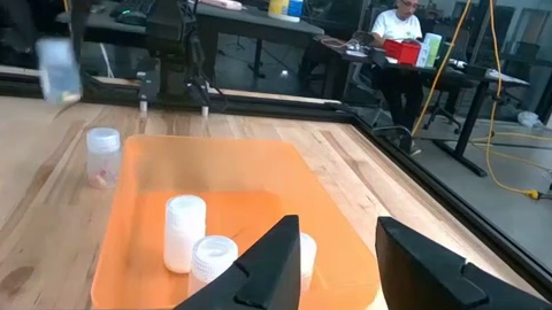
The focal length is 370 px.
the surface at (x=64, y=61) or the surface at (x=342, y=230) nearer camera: the surface at (x=342, y=230)
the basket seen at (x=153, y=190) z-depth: 0.44 m
